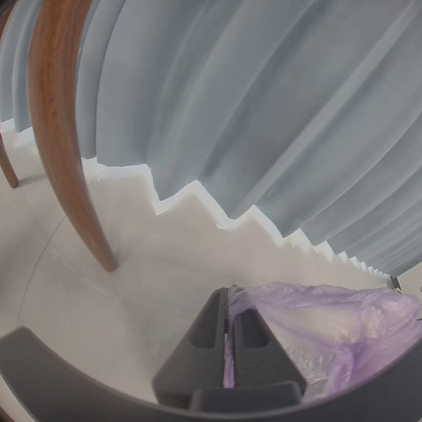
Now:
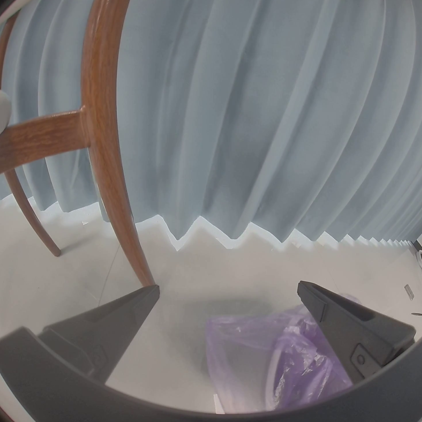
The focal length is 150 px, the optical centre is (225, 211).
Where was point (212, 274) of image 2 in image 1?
[194, 256]
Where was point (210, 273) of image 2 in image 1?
[192, 253]
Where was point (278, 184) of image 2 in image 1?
[301, 168]
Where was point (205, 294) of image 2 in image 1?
[180, 279]
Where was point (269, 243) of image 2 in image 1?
[268, 235]
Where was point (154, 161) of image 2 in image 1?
[160, 89]
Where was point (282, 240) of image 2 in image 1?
[284, 235]
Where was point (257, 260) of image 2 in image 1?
[252, 251]
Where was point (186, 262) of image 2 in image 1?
[165, 231]
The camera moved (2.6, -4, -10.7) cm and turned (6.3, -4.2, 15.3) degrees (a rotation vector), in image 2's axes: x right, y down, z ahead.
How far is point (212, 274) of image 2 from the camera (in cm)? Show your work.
Match in image 1: (194, 256)
Lens distortion: small
With the camera's turn undone = (194, 256) rotated by (-6.3, 4.2, -15.3) degrees = (220, 279)
Disparity in x = 220 - 212 = 8 px, too small to triangulate
Depth ≈ 42.2 cm
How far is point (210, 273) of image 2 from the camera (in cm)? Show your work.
Match in image 1: (192, 253)
Lens distortion: small
With the camera's turn undone = (192, 253) rotated by (-6.3, 4.2, -15.3) degrees = (217, 277)
Disparity in x = 217 - 210 = 7 px, too small to triangulate
Depth ≈ 42.5 cm
